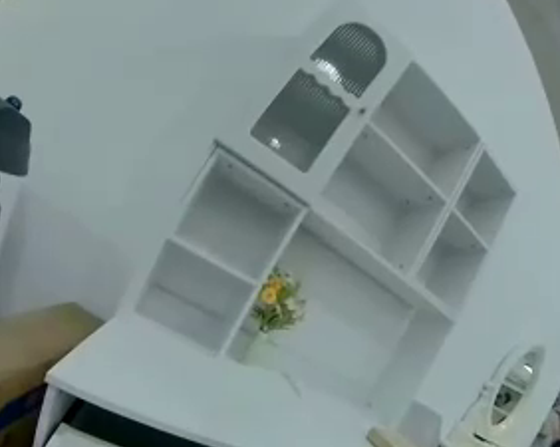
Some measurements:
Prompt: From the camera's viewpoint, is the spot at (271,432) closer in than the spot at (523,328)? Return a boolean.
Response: True

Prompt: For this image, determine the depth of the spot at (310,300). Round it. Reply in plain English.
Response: The depth is 1.13 metres.

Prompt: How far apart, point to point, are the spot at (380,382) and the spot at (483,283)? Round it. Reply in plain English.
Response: About 0.80 metres.

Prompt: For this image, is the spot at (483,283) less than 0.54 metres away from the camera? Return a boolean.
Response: False

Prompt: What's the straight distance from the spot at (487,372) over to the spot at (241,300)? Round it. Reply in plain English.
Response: It comes to 1.56 metres.

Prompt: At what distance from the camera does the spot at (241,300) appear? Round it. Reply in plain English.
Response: Its depth is about 0.89 metres.

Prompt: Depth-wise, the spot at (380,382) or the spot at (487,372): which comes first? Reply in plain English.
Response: The spot at (380,382), I think.

